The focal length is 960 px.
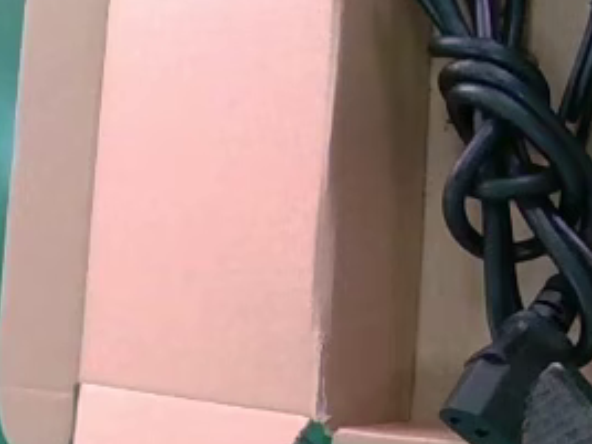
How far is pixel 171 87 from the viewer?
402 mm

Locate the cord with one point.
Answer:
(524,199)

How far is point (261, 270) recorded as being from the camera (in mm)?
341

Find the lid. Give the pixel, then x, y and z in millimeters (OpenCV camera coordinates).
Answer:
(215, 135), at (-32, -32, 375)

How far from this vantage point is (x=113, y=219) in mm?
417

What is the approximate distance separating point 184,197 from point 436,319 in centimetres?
11.1

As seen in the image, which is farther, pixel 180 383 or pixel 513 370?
pixel 180 383

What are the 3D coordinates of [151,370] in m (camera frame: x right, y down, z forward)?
(-0.059, 0.059, 0.379)

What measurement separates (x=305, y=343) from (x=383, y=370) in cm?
3.0

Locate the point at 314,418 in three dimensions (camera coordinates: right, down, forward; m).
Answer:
(0.005, 0.063, 0.307)

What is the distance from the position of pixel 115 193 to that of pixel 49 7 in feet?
0.451

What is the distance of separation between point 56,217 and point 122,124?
0.084 metres

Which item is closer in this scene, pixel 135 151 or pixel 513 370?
pixel 513 370

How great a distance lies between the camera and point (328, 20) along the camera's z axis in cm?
33.6

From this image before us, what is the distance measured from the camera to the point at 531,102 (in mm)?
290

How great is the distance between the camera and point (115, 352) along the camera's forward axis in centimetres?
39.9

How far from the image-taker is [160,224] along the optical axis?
0.392m

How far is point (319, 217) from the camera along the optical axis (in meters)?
0.323
